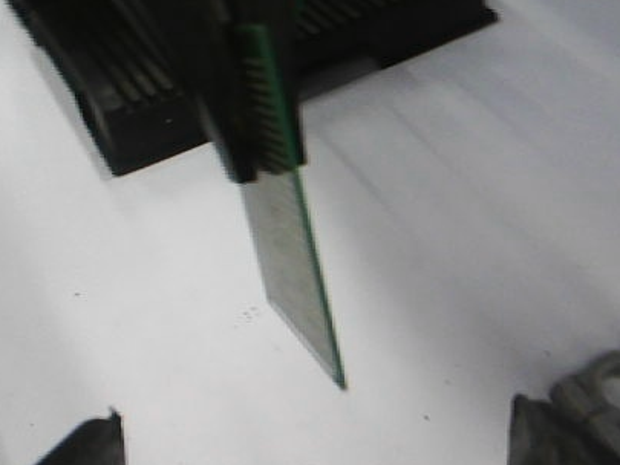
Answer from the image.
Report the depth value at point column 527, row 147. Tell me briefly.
It's roughly 0.426m from the lens.
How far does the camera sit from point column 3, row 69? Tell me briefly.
0.482m from the camera.
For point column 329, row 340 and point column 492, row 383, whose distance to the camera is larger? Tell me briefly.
That's point column 492, row 383.
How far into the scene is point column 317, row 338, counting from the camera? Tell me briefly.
It's 0.186m away.
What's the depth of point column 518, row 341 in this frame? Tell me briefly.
Around 0.345m.
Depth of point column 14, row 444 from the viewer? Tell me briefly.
Maybe 0.316m.
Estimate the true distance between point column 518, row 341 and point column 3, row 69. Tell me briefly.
My estimate is 0.354m.
